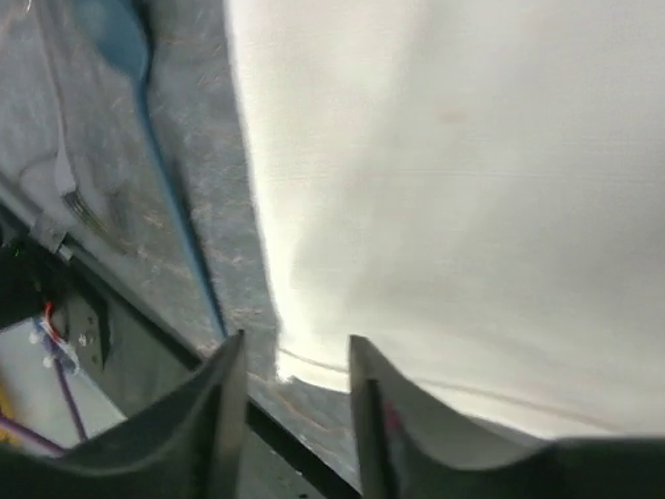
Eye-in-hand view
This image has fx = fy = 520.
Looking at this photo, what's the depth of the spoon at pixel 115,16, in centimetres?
21.0 cm

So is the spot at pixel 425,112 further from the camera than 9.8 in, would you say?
no

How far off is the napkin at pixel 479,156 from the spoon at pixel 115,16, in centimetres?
16.1 cm

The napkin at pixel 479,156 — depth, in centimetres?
14.4 cm

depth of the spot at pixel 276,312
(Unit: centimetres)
22.7 cm

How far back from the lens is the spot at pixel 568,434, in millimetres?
156 mm

